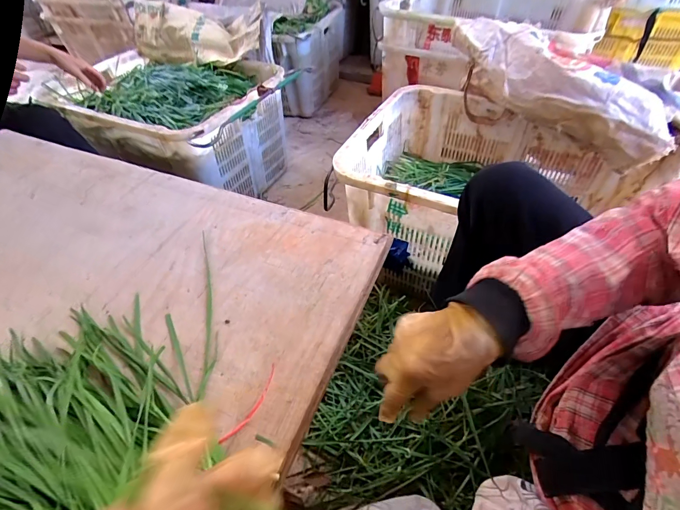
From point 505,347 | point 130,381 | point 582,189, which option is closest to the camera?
point 505,347

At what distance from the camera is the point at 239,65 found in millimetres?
1133

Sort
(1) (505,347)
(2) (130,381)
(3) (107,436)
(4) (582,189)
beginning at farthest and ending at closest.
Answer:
1. (4) (582,189)
2. (2) (130,381)
3. (3) (107,436)
4. (1) (505,347)

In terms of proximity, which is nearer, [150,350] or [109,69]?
[150,350]

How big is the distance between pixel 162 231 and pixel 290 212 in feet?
0.662

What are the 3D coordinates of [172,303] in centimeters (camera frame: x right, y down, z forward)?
(-22.4, 6.4, 46.9)

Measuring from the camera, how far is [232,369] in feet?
1.335

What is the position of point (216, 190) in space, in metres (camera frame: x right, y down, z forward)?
(-0.217, -0.113, 0.619)

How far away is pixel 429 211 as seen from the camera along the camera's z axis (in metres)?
0.683

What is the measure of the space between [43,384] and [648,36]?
1772 mm

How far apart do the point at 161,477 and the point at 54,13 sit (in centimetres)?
225.3

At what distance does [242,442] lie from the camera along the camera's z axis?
1.154ft

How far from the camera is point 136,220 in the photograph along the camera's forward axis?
22.73 inches

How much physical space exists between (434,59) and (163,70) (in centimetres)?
85.0

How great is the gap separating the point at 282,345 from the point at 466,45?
77.8 centimetres

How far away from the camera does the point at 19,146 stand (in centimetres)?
71.5

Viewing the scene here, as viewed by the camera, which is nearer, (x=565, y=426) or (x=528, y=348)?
(x=528, y=348)

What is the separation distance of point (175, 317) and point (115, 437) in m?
0.158

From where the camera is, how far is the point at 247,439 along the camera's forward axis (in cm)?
35.3

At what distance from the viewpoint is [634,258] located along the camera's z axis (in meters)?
0.303

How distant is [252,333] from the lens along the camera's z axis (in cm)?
43.3

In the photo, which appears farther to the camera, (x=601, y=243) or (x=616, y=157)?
(x=616, y=157)

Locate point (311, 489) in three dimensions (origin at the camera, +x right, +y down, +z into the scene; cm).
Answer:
(-5.2, 42.2, 63.4)
